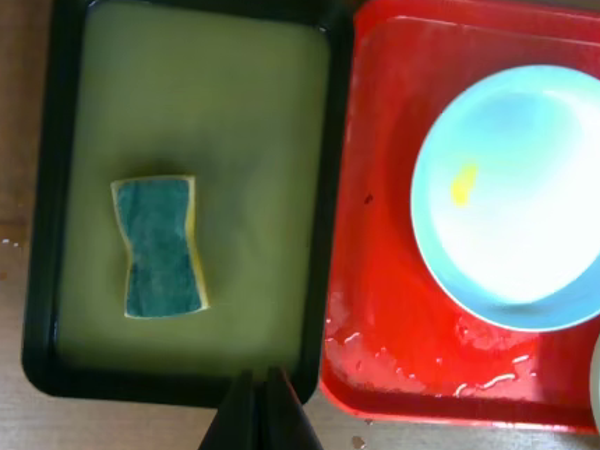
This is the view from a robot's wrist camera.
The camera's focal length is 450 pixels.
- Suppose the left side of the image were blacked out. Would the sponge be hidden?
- Yes.
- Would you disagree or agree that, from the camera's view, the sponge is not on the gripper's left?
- Disagree.
